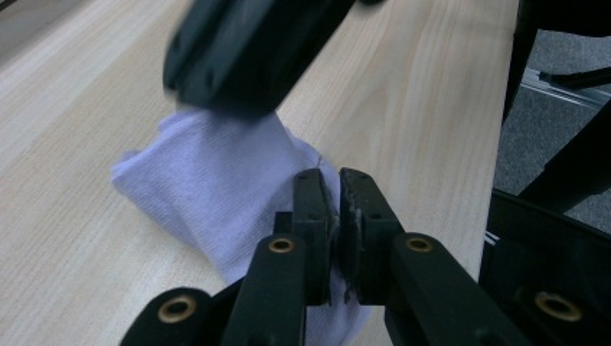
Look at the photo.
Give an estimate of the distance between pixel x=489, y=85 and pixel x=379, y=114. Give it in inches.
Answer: 2.7 in
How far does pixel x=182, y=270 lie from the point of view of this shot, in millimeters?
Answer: 116 mm
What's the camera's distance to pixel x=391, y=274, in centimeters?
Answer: 6.8 cm
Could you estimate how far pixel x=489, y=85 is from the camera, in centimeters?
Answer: 17.3 cm
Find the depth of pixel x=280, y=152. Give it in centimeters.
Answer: 9.2 cm
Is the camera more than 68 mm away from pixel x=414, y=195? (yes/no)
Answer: yes
